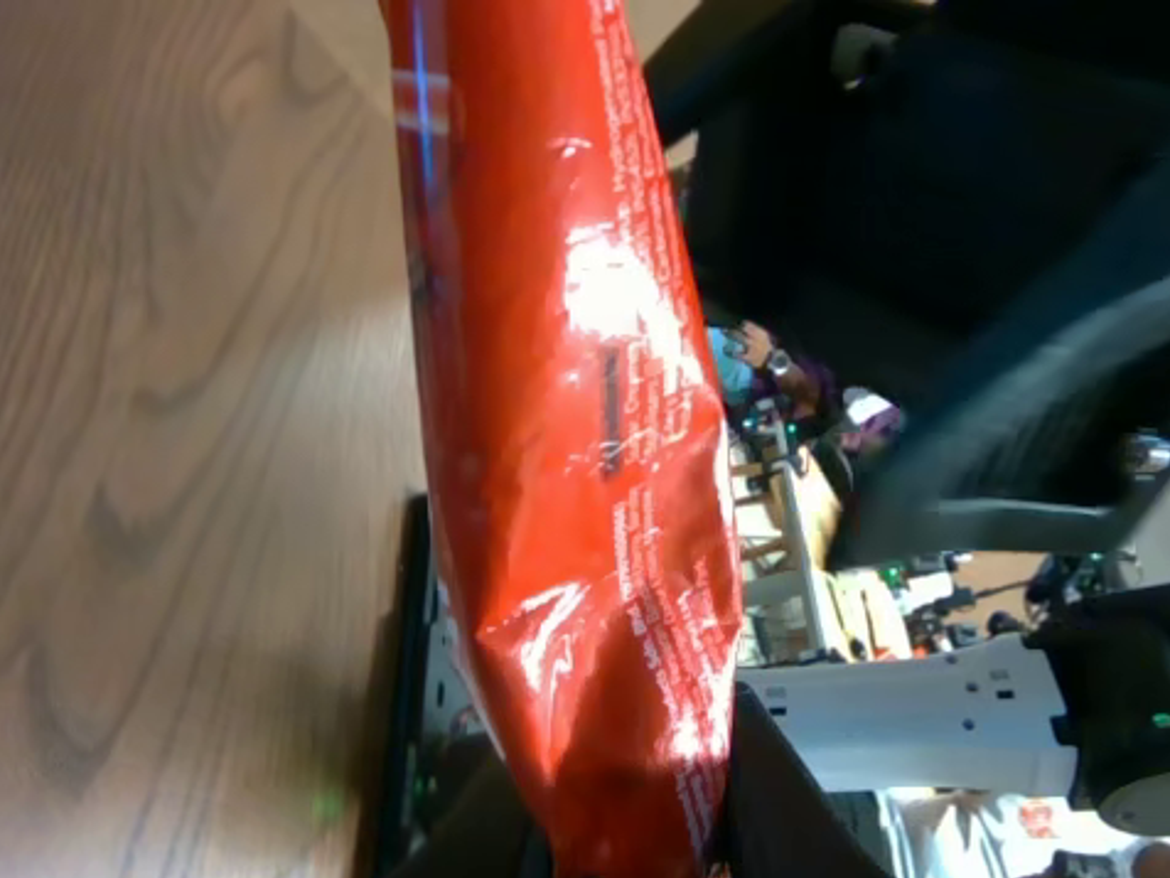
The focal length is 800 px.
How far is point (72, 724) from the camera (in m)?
0.322
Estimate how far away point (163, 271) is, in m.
0.437
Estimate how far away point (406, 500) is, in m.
0.569
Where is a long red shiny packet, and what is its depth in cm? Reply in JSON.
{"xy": [566, 379], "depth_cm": 6.0}
